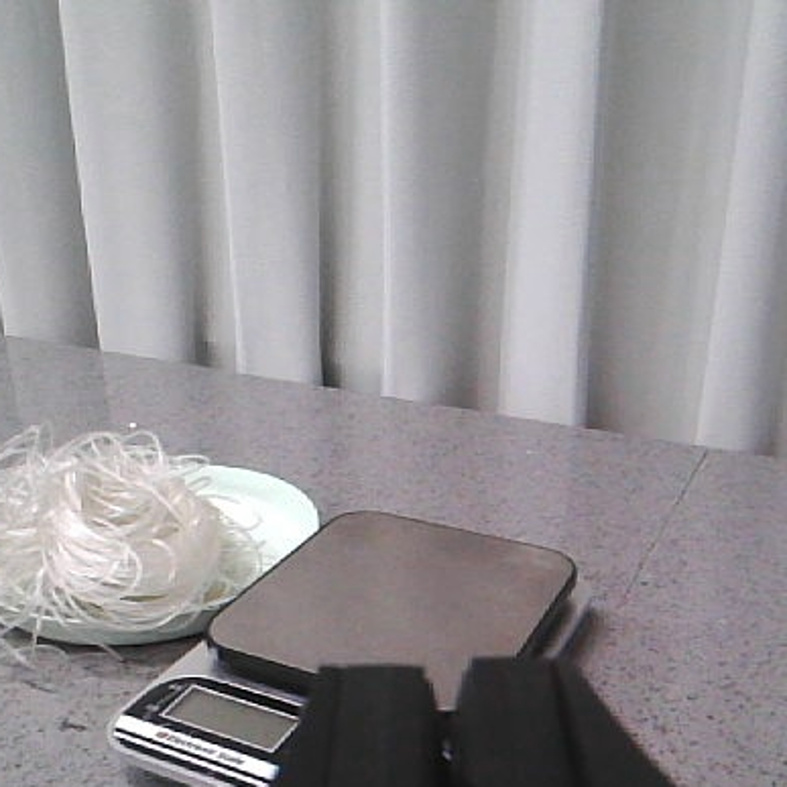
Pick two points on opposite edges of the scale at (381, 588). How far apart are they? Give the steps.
Real size ≈ 21.8 cm
Edges: (122, 754), (528, 544)
Size in the image = sqrt((528 - 122)^2 + (754 - 544)^2) = 457 px
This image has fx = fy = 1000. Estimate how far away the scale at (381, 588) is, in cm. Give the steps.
Depth = focal length * real size / size in the image = 1000 * 21.8 / 457 = 47.7 cm
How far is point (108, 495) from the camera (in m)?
0.493
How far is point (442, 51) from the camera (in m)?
0.735
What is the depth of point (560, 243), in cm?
74.0
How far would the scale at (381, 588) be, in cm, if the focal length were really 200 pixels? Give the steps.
Depth = focal length * real size / size in the image = 200 * 21.8 / 457 = 9.5 cm
